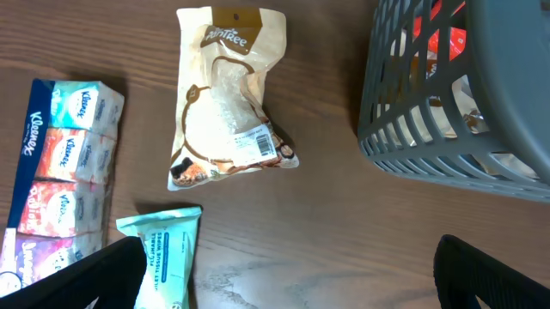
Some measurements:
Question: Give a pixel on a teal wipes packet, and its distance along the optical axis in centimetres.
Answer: (168, 257), 29cm

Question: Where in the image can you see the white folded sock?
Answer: not found

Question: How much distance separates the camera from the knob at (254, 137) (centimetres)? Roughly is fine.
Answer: not in frame

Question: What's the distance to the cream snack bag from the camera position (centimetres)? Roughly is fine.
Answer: 33

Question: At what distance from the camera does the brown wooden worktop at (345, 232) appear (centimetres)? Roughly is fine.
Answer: 34

